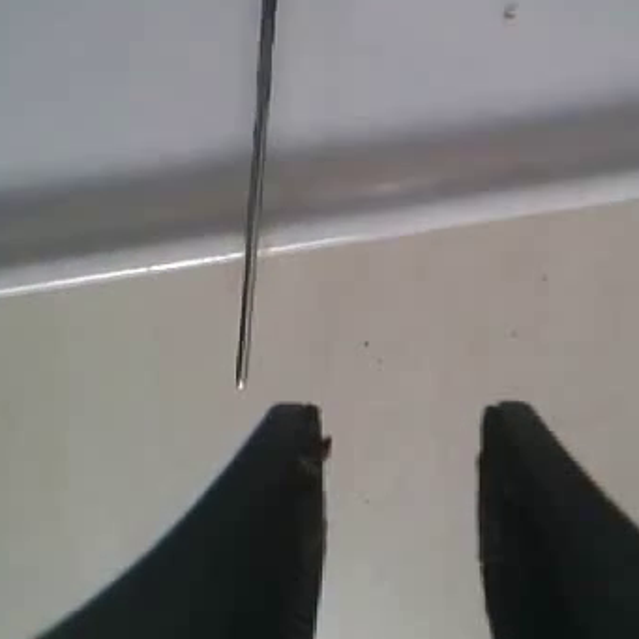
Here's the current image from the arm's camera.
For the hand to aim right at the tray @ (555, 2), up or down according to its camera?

up

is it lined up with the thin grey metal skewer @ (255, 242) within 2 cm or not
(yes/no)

no

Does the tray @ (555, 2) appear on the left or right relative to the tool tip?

right

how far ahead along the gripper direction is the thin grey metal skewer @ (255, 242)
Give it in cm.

about 8.2 cm

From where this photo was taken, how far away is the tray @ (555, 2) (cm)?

about 18.9 cm

